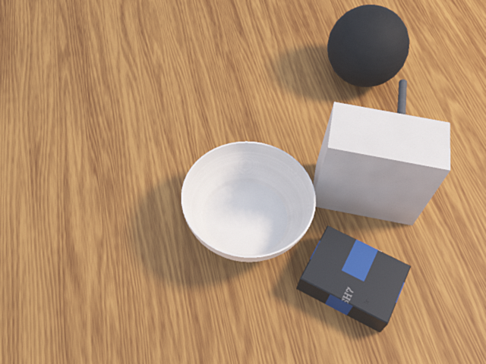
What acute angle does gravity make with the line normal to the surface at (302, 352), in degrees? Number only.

0

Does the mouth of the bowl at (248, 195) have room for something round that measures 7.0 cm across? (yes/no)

Yes

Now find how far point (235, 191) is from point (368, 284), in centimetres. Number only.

12.9

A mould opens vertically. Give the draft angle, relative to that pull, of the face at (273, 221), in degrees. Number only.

90

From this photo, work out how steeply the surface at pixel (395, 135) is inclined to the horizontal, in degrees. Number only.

0

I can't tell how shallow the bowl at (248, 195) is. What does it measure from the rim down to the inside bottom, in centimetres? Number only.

3.3

